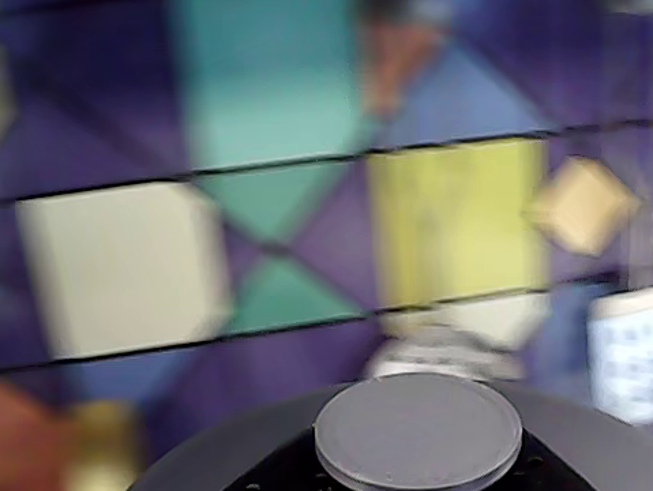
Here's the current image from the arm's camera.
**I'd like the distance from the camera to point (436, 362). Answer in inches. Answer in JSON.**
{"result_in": 12.3}

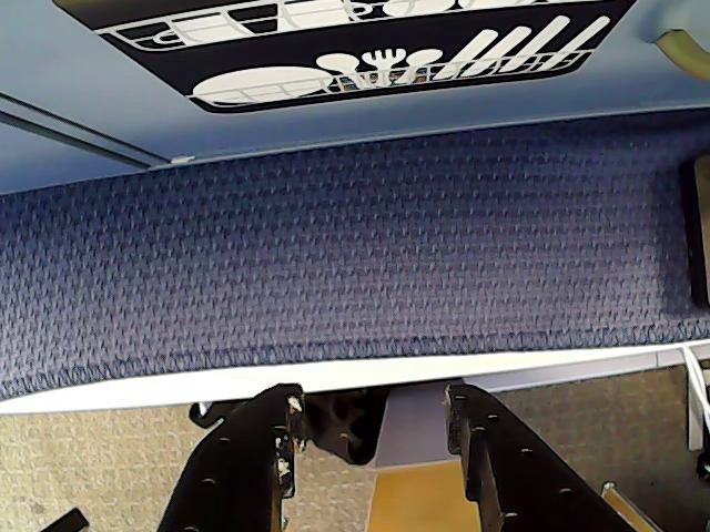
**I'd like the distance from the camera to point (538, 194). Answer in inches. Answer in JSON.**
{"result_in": 8.1}

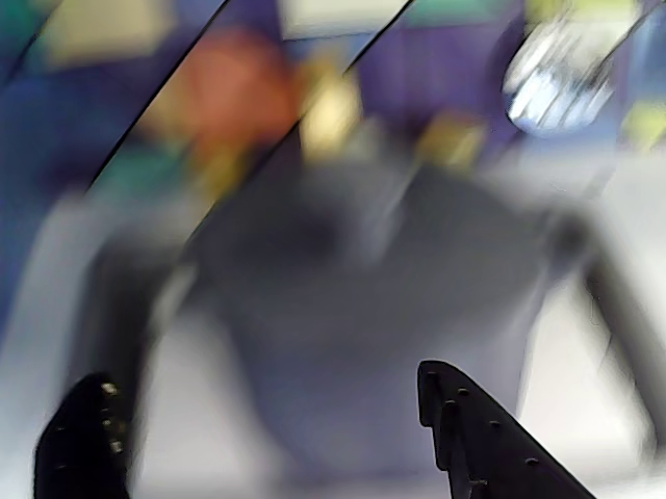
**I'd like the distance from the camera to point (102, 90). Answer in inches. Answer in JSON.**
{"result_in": 12.7}

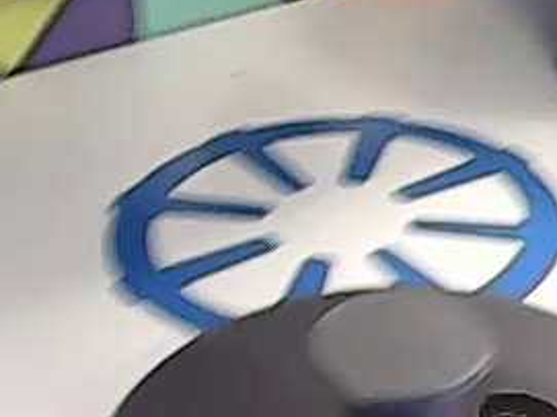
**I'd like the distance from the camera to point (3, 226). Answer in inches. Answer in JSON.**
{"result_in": 11.8}

